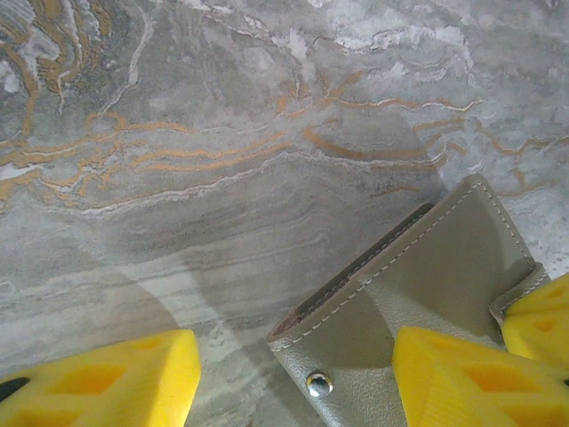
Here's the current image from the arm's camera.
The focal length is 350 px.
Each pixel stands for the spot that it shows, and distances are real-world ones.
- d(the spot at 121,173, the spot at 70,143): 1.4 cm
- closest to lens, the spot at 121,173 or the spot at 141,366: The spot at 141,366
- front-most of the spot at 250,302, the spot at 426,155: The spot at 250,302
- which farther the spot at 505,60 vs the spot at 70,143: The spot at 505,60
- viewer distance to the spot at 439,237: 10.0 cm
